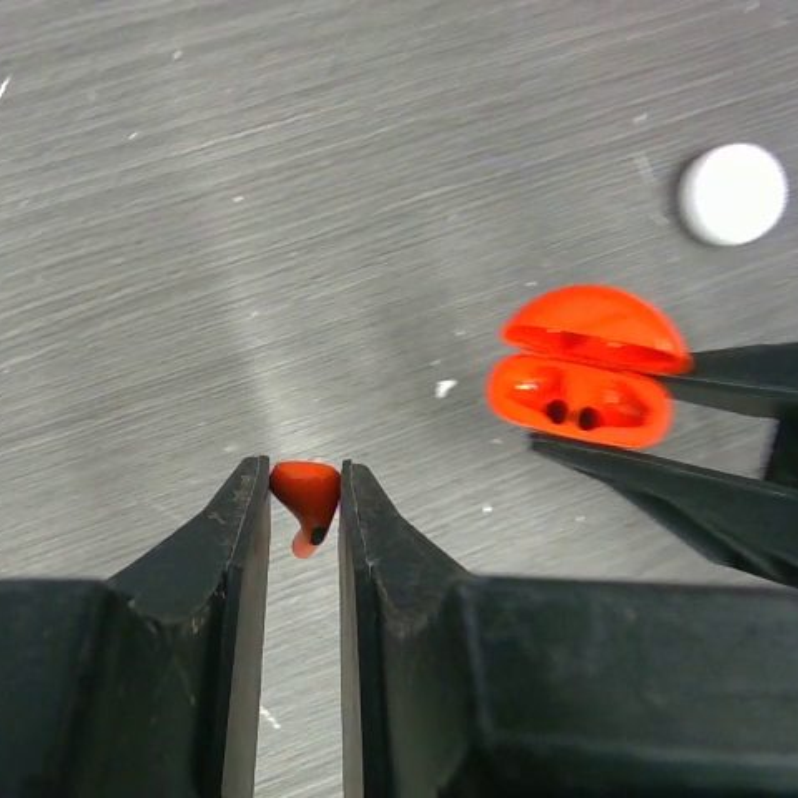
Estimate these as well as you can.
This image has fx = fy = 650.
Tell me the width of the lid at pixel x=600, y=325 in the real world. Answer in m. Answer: Approximately 0.020 m
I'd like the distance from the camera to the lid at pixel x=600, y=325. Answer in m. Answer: Approximately 0.168 m
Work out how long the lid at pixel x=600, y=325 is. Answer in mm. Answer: Approximately 41 mm
